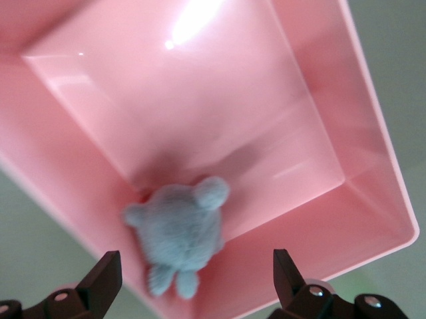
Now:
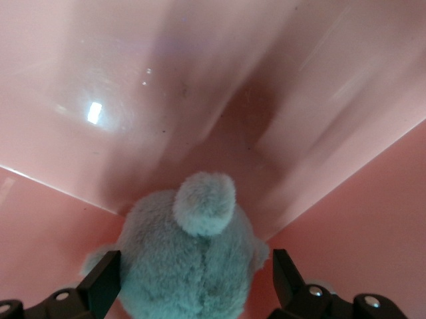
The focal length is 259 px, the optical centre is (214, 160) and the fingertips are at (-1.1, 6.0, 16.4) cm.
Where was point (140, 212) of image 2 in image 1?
[168, 189]
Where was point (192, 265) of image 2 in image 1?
[193, 222]
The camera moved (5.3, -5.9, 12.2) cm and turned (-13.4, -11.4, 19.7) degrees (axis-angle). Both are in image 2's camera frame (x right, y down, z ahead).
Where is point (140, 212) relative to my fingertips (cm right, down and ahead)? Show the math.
In image 1: (168, 189)
Lens distortion: small
Without the rotation = (168, 189) rotated by (13.4, 11.4, -19.7) degrees = (221, 134)
Shift in x = 221 − 140 = 81 px
Pixels from centre = 221 − 214 = 7 px
Depth = (focal length × move right − pixels from centre × move ahead) / shift = (259 × 5.3 − 7 × 12.2) / 81 = (1372.7 − 85.4) / 81 = 1287.3 / 81 = 15.9 cm
Right of the camera = (x − centre x) × depth / focal length = (140 − 214) × 15.9 / 259 = -4.5 cm
Down from the camera = (y − centre y) × depth / focal length = (212 − 160) × 15.9 / 259 = 3.2 cm
Offset = (right, down, depth) − fingertips = (-4.5, 3.2, 15.9) − (-1.1, 6.0, 16.4) = (-3.4, -2.8, -0.5) cm
Between the fingers? no
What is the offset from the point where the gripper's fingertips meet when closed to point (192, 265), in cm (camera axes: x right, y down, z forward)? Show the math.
In image 1: (193, 222)
Lens distortion: small
Without the rotation = (193, 222) rotated by (13.4, 11.4, -19.7) degrees = (255, 156)
Shift in y = 156 − 265 = -109 px
Pixels from centre = 156 − 160 = -4 px
Depth = (focal length × move down − pixels from centre × move ahead) / shift = (259 × (-5.9) − (-4) × 12.2) / (-109) = (-1528.1 − (-48.8)) / (-109) = -1479.3 / (-109) = 13.6 cm
Right of the camera = (x − centre x) × depth / focal length = (192 − 214) × 13.6 / 259 = -1.2 cm
Down from the camera = (y − centre y) × depth / focal length = (265 − 160) × 13.6 / 259 = 5.5 cm
Offset = (right, down, depth) − fingertips = (-1.2, 5.5, 13.6) − (-1.1, 6.0, 16.4) = (-0.1, -0.5, -2.8) cm
Between the fingers? maybe
